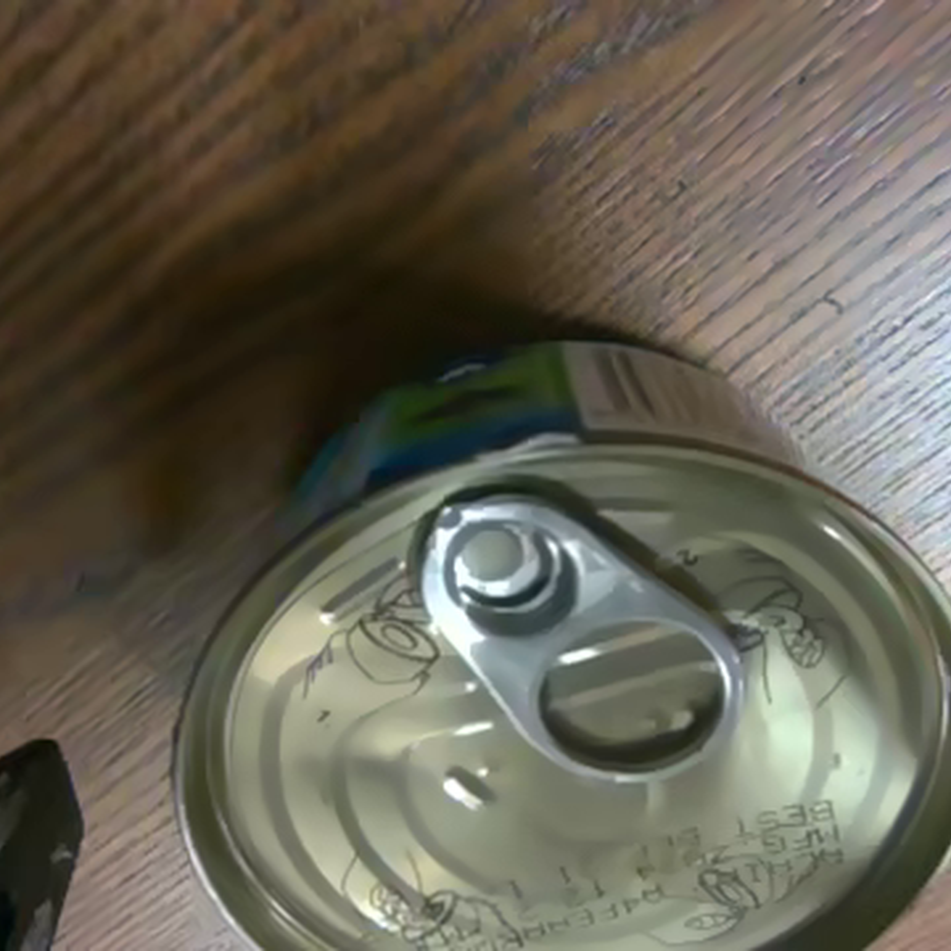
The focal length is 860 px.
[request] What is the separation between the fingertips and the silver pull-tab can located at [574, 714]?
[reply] About 19 mm straight-line.
